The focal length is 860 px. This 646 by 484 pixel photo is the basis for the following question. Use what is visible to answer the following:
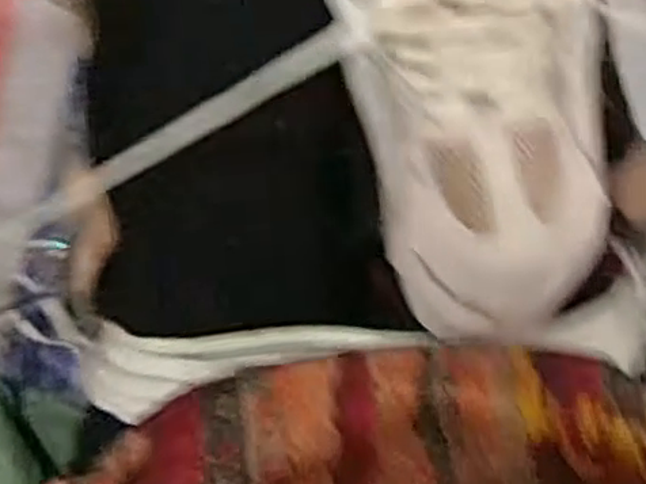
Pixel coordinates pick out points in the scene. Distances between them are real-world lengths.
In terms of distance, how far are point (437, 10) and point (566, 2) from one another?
0.065 m

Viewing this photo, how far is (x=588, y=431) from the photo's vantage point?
413 mm

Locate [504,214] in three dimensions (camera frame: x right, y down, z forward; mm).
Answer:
(83, -12, 388)

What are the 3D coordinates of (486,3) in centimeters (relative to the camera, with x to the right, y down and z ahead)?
(7.3, -10.6, 37.1)

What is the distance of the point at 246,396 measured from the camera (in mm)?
428

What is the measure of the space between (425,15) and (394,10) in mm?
15

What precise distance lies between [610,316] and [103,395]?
0.887ft

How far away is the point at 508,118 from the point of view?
15.17 inches

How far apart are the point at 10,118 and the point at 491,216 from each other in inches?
19.75

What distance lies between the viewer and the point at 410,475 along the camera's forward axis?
0.363m

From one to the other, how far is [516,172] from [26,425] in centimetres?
53.1

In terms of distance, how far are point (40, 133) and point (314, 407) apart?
1.401 feet

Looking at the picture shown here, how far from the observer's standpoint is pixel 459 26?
1.238 ft

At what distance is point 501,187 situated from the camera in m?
0.386

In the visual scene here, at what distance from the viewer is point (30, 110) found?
2.452 ft

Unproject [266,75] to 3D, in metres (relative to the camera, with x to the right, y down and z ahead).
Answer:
(-0.024, -0.078, 0.406)

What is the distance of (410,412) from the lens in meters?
0.415

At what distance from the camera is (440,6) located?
37.7 centimetres
